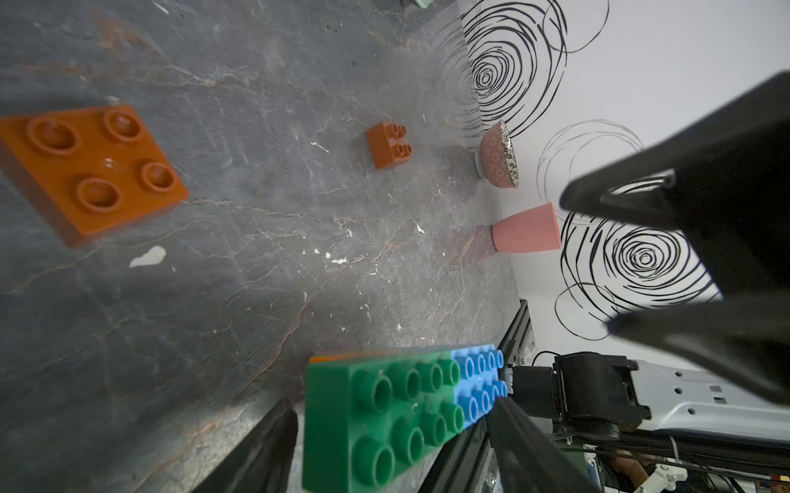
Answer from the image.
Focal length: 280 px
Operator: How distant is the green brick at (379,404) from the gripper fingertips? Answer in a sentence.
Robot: The gap from the gripper tips to the green brick at (379,404) is around 0.018m.
